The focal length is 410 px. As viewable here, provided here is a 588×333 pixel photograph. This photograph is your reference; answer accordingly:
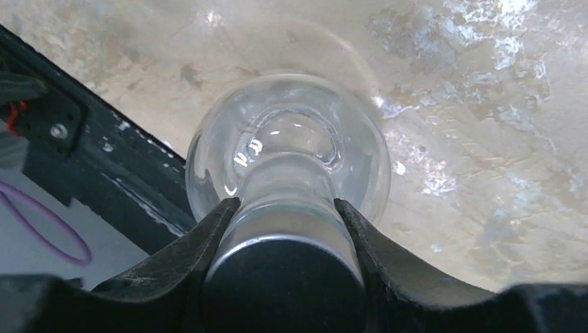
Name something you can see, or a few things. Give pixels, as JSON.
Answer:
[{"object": "clear wine bottle", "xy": [290, 147]}]

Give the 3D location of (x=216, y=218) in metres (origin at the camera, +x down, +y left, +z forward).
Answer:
(0.015, 0.022, 0.119)

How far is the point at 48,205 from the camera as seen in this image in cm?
43.2

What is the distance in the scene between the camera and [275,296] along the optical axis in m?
0.064

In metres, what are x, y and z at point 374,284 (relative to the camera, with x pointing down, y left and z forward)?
(0.025, -0.017, 0.086)

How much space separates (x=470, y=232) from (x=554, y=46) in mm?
139

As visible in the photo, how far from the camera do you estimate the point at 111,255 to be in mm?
426

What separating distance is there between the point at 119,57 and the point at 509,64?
0.306 metres

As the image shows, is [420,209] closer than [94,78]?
Yes

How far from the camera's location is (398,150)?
0.304 metres

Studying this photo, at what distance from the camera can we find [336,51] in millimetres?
294

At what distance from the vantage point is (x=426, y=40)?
273 millimetres

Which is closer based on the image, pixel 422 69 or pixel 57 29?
pixel 422 69

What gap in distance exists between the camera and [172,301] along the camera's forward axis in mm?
58

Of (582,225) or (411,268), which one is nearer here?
(411,268)

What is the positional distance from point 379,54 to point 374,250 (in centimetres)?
21.7

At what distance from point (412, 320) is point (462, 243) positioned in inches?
10.91

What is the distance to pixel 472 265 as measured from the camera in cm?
31.7
